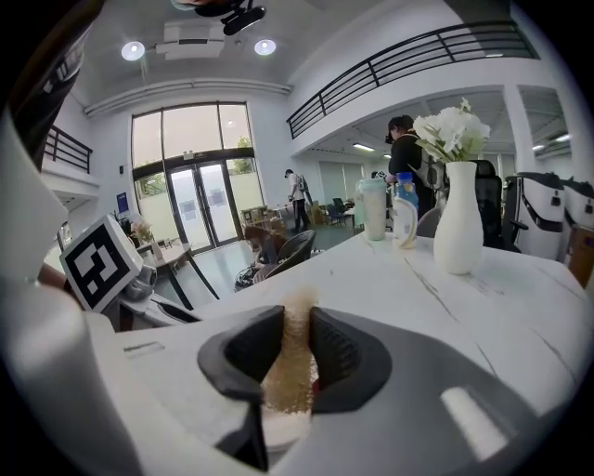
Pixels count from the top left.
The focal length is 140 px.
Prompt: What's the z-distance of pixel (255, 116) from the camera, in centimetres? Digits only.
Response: 328.3

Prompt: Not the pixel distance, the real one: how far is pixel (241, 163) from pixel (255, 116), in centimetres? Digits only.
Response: 150.2

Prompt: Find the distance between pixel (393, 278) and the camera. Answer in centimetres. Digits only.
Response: 22.9

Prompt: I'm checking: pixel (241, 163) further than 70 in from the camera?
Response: yes

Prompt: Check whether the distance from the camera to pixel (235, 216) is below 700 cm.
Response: yes

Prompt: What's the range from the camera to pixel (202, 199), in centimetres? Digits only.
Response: 323.9

